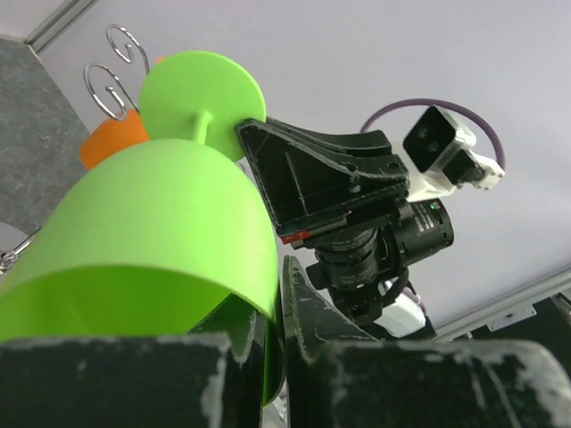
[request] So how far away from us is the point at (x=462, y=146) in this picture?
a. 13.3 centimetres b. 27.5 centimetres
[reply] b.
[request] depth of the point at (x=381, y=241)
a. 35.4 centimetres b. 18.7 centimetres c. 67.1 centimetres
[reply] a.
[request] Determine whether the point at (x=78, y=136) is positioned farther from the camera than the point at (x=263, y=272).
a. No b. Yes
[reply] b.
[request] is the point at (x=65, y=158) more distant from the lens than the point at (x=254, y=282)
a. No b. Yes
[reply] b.
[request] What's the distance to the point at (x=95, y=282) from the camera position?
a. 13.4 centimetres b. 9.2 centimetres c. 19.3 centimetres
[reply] a.
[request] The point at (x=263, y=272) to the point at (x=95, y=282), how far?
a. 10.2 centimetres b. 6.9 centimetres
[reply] b.
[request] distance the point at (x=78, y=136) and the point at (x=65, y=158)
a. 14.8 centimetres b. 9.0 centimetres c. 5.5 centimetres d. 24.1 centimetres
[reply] b.
